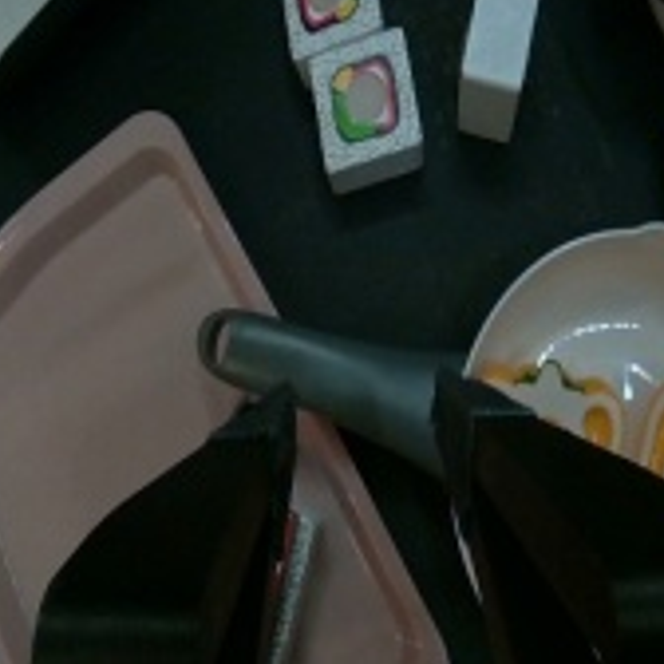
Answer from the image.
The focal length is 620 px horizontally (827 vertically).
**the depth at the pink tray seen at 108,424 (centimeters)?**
25.9

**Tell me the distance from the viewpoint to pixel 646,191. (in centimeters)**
23.1

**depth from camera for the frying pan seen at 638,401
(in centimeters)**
20.2

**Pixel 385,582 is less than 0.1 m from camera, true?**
no

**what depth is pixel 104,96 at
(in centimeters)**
28.2

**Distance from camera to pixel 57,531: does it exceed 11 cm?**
yes

